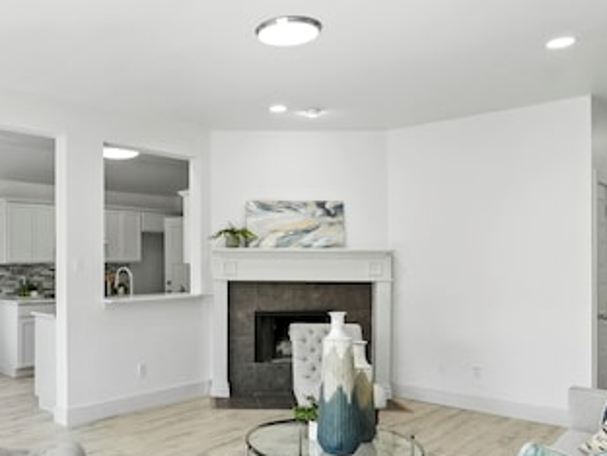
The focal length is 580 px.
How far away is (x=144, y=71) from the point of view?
12.3 ft

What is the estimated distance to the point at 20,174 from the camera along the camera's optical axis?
6376 mm

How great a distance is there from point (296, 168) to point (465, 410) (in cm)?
262

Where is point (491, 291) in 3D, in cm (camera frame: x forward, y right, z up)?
(536, 153, -55)

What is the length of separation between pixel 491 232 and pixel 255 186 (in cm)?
208

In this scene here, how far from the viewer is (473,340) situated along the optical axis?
5.42m

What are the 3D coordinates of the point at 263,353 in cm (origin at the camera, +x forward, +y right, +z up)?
(565, -41, -123)

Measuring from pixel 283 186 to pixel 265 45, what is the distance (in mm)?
2332

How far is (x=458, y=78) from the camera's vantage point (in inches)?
172

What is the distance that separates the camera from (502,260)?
531 cm

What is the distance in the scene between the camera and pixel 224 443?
157 inches

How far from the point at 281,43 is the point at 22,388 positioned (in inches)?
170

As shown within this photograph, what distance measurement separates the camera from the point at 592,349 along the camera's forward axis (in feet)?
16.0

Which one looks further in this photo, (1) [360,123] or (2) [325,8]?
(1) [360,123]

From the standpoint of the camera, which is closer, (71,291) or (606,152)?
(71,291)

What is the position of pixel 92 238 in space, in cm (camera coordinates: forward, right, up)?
(449, -172, -8)

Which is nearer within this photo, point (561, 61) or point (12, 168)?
point (561, 61)

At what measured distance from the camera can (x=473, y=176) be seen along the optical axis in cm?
550

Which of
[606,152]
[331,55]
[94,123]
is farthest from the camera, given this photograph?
[606,152]

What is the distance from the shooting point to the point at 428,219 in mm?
5690

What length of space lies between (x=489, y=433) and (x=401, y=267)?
170 centimetres

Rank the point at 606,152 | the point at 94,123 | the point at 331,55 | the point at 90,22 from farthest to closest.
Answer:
1. the point at 606,152
2. the point at 94,123
3. the point at 331,55
4. the point at 90,22

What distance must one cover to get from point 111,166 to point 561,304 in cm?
477
